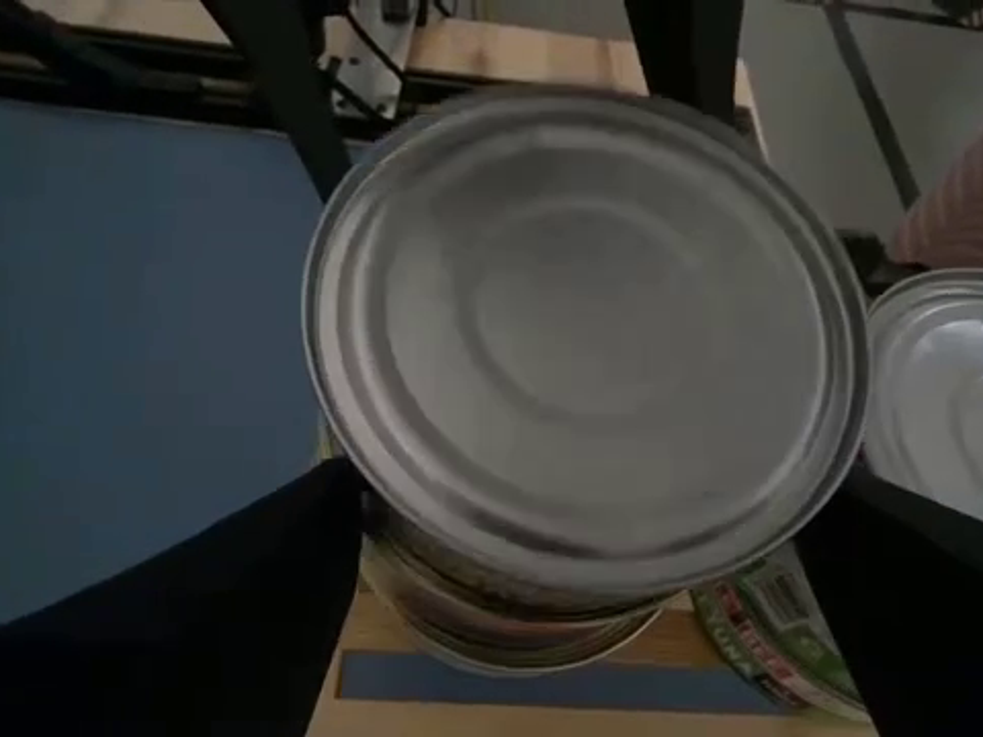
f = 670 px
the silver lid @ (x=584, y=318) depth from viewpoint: 94mm
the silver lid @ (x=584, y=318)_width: 78mm
